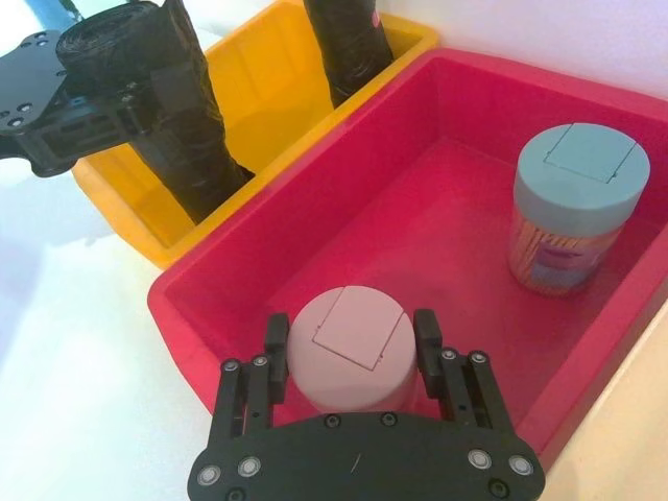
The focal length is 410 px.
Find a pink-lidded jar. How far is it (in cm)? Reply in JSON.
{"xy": [350, 356], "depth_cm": 15.1}
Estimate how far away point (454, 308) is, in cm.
23.7
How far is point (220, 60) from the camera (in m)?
0.357
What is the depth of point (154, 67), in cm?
17.3
